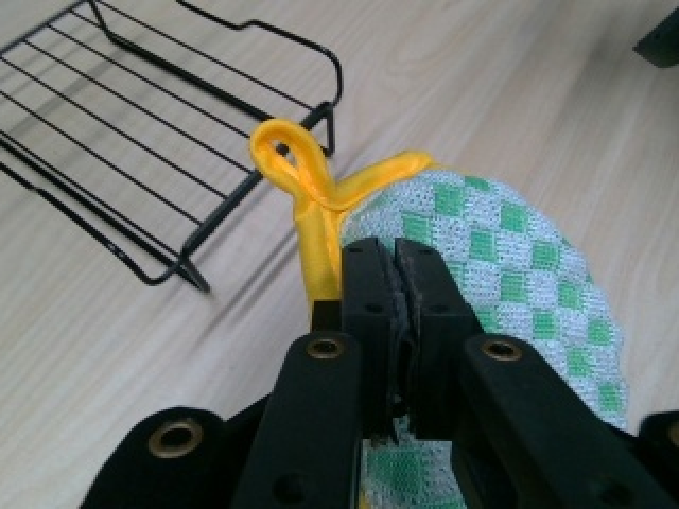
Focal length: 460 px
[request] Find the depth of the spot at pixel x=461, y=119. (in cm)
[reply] About 28.4 cm.
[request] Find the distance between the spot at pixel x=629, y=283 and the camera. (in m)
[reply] About 0.229 m.
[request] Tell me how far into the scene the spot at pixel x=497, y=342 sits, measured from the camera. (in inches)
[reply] About 2.9 in.
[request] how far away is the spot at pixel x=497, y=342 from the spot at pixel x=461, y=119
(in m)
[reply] About 0.237 m.
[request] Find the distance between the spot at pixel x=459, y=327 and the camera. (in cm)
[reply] About 8.0 cm.
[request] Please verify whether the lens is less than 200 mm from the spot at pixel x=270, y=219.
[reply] No.
